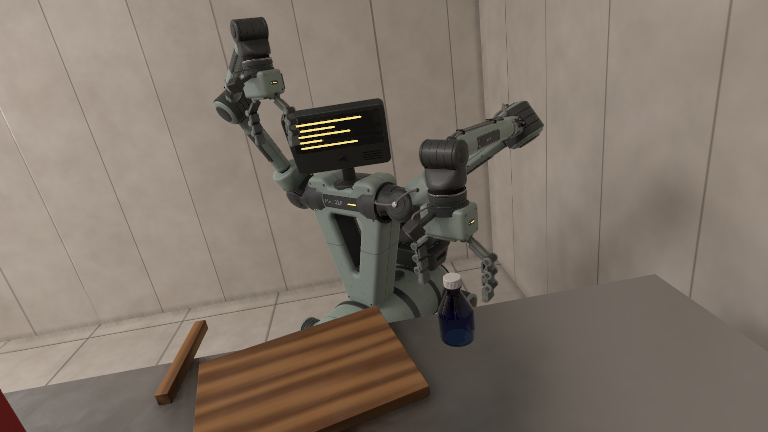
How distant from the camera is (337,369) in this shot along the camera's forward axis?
726 mm

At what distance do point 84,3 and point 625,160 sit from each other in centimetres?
262.0

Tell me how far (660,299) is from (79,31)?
2791 millimetres

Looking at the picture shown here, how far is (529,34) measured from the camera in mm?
1801

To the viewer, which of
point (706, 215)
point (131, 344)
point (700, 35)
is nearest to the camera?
point (700, 35)

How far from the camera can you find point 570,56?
4.956 feet

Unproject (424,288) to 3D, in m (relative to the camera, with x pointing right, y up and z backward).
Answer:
(0.140, -0.250, -1.449)

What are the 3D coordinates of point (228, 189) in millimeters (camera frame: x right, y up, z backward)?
(-955, 163, -2584)

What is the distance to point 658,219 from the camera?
1.200 metres

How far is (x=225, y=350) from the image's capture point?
235.0 cm

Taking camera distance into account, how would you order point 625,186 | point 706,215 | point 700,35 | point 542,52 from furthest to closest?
point 542,52 → point 625,186 → point 706,215 → point 700,35

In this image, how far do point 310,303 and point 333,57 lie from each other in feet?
4.902

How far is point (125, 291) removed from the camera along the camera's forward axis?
2755 millimetres

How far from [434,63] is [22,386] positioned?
292.6 centimetres

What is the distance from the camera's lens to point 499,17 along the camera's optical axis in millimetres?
2094

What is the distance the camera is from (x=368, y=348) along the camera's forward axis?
766 millimetres

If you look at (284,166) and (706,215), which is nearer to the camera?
(706,215)

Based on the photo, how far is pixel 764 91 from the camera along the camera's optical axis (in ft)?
2.731

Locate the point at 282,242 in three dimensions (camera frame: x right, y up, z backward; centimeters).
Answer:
(-66.2, -17.3, -274.1)

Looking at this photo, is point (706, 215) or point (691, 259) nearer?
point (706, 215)

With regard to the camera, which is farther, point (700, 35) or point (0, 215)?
point (0, 215)

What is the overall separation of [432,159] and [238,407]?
1.651ft

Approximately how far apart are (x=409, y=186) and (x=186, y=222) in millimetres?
2036
